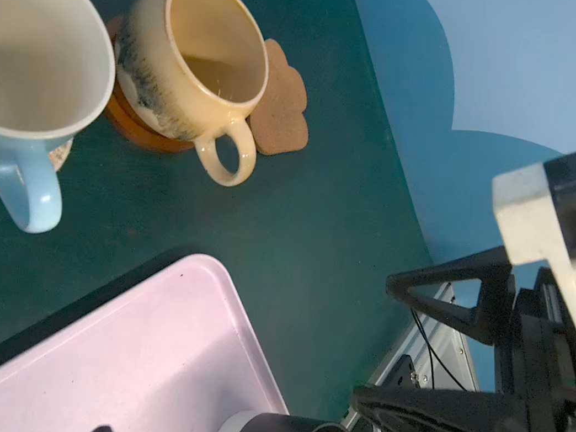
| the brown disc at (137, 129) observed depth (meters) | 0.299 |
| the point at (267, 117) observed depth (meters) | 0.405 |
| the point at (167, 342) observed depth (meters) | 0.302 |
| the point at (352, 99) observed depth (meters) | 0.537 |
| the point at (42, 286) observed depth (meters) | 0.252 |
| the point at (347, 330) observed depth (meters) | 0.465 |
